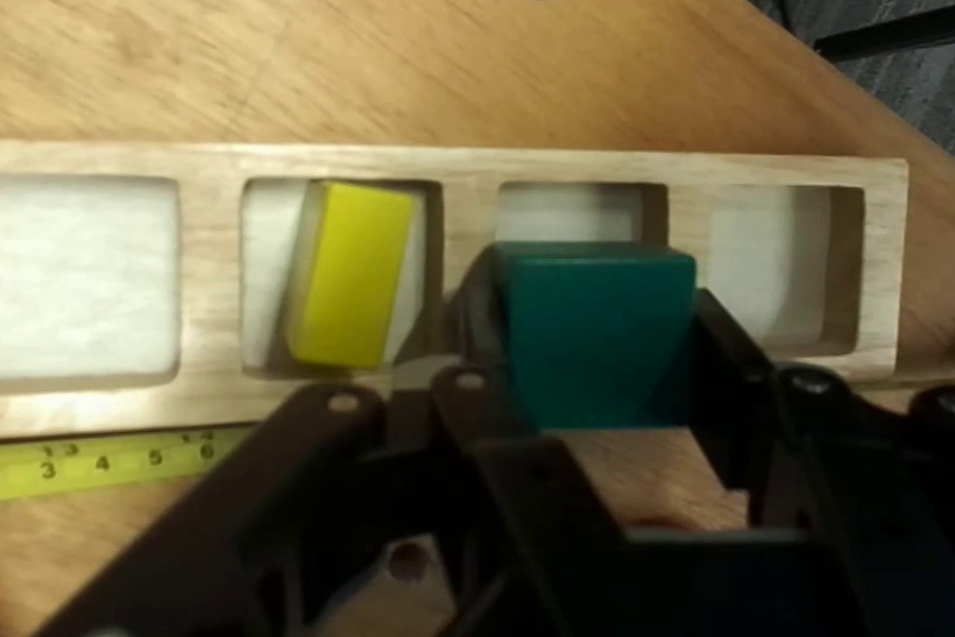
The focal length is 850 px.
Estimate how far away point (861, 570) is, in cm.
8.1
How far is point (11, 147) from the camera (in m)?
0.15
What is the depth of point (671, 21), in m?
0.20
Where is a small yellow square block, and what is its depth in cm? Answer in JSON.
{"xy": [355, 216], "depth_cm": 14.8}
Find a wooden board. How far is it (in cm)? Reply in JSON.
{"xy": [738, 204], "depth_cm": 19.8}
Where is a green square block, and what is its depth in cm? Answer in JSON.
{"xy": [599, 297], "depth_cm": 15.1}
